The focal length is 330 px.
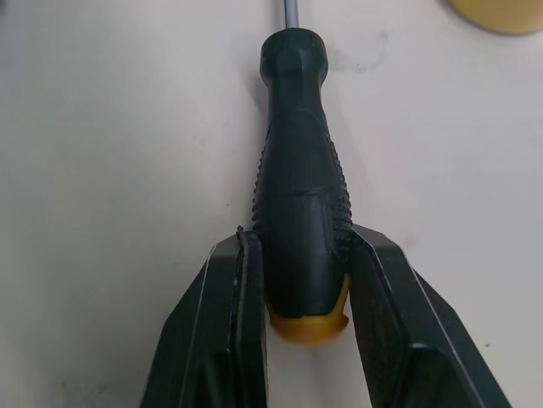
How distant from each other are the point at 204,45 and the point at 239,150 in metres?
0.040

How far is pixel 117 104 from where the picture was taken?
10.6cm

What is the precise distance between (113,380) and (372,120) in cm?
10.6

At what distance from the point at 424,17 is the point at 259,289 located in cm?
11.1

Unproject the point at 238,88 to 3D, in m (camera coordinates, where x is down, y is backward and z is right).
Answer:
(-0.038, -0.108, -0.011)

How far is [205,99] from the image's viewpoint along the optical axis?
107mm

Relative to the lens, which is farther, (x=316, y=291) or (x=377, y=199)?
(x=377, y=199)

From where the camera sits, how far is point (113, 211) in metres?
0.098

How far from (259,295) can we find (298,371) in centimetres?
3.5

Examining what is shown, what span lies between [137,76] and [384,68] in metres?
0.082

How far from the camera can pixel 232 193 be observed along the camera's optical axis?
0.100 metres

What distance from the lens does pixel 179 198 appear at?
100mm

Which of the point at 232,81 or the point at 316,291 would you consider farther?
the point at 232,81

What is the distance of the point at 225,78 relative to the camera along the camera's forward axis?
10.9 cm

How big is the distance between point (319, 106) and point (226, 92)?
0.107 ft

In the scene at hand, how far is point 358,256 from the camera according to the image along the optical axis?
7.9cm

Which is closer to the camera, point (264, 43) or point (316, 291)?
point (316, 291)

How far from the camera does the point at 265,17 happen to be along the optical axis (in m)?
0.113

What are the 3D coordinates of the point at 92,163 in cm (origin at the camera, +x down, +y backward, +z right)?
(-1.3, -10.1, -5.6)

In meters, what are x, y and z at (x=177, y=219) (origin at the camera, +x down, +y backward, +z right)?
(0.004, -0.098, -0.028)

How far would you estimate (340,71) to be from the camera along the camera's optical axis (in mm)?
109
